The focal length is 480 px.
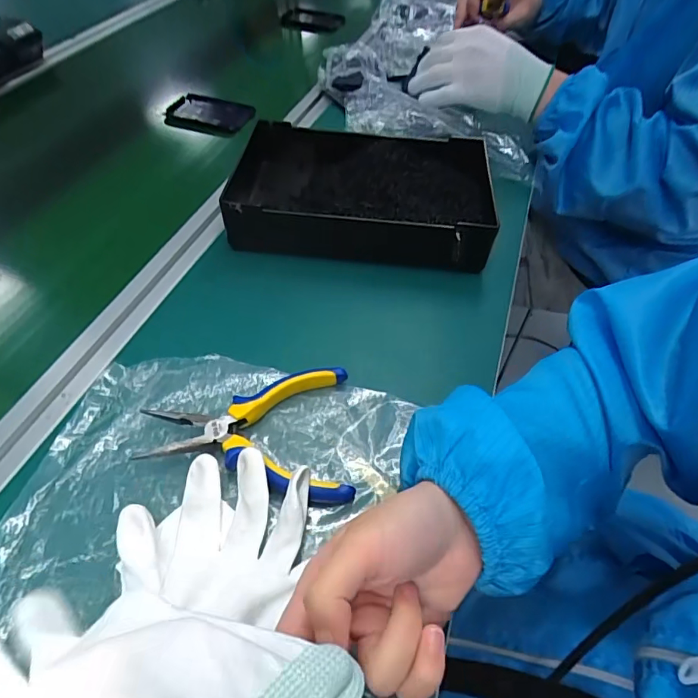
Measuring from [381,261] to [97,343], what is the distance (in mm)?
275

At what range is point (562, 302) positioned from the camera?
80.9 cm

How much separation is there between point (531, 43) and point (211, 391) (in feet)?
2.19

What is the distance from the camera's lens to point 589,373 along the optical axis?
0.30 meters

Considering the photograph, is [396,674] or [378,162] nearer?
[396,674]

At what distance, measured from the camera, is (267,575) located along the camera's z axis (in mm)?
273

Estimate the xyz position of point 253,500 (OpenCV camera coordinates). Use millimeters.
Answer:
(-61, 96, 303)

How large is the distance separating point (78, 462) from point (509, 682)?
0.35 meters

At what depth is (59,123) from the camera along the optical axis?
37.09 inches

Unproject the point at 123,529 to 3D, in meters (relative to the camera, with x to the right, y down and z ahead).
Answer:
(-0.130, 0.104, 0.277)

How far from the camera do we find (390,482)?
33.0 cm

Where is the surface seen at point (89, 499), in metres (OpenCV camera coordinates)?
(-0.170, 0.099, 0.313)

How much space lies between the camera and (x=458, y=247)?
0.44 m

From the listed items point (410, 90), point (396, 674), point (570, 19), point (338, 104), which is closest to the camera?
point (396, 674)

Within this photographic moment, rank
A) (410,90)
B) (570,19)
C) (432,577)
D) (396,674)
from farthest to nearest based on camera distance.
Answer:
(570,19) → (410,90) → (432,577) → (396,674)

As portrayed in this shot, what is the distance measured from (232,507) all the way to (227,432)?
0.05 m

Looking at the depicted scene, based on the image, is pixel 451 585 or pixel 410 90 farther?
pixel 410 90

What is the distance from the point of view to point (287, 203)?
517 millimetres

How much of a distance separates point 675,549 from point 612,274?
47.5cm

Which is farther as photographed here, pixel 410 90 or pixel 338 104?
pixel 338 104

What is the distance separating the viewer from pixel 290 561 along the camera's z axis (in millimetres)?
277

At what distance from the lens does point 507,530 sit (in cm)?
22.6

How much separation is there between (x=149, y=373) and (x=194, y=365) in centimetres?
3.5
